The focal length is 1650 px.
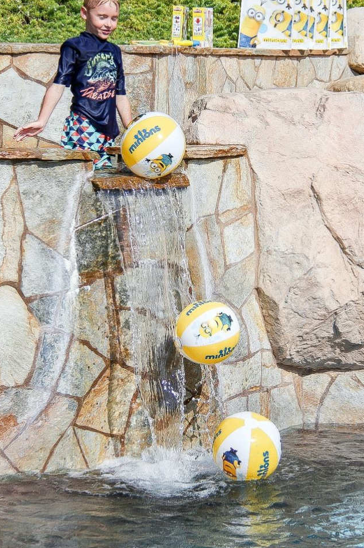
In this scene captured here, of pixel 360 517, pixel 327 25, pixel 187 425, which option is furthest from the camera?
pixel 327 25

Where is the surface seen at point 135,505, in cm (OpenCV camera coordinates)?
(-24, 117, 835)

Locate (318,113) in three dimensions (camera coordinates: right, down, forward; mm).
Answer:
(902, -1060, 10866)

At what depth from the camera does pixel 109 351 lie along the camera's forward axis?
934 centimetres

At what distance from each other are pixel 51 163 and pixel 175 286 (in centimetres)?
123

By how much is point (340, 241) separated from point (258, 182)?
716mm

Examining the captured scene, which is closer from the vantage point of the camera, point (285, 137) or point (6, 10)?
point (285, 137)

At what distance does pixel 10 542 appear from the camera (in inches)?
297

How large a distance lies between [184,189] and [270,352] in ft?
4.99

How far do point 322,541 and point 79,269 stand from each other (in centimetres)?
237

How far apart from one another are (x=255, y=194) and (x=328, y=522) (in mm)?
3009

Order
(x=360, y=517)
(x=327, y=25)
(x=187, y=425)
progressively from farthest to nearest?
(x=327, y=25) → (x=187, y=425) → (x=360, y=517)

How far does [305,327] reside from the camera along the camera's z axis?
10.7 metres

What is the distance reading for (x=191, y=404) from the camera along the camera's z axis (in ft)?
32.6

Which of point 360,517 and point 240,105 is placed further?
point 240,105

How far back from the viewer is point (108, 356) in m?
9.34

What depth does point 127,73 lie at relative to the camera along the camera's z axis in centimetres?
1680

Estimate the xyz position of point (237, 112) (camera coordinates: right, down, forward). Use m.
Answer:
(0.36, -1.05, 10.71)

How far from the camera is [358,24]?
69.7 feet

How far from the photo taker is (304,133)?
1069 centimetres

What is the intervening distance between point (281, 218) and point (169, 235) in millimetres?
1087

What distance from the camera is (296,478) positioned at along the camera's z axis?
29.8 ft
